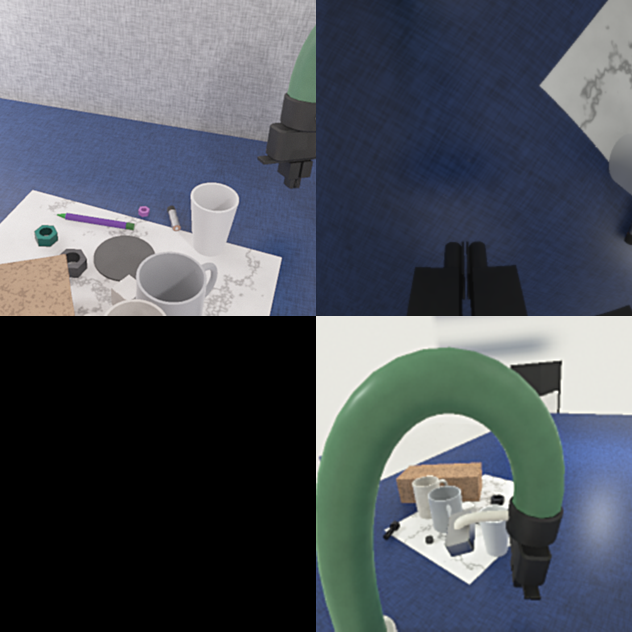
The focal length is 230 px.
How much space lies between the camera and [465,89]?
0.151 m

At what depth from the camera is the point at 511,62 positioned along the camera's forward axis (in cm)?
15.0

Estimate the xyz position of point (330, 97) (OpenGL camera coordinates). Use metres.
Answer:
(-0.103, 0.044, -0.139)

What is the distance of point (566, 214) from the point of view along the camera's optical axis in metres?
0.187

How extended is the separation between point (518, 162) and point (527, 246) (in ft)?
0.263

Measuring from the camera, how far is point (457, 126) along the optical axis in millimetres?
157

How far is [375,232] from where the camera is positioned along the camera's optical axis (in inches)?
6.69

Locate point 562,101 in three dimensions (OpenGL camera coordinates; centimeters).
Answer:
(6.7, 4.3, -16.1)

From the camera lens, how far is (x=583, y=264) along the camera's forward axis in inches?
8.23

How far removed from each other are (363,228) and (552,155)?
16.3 centimetres

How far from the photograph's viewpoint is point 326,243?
0.549 ft

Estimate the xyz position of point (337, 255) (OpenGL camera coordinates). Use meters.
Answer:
(-0.125, -0.088, -0.172)

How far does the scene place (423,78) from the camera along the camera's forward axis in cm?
14.6

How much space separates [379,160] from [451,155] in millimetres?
52

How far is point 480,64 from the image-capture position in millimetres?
148
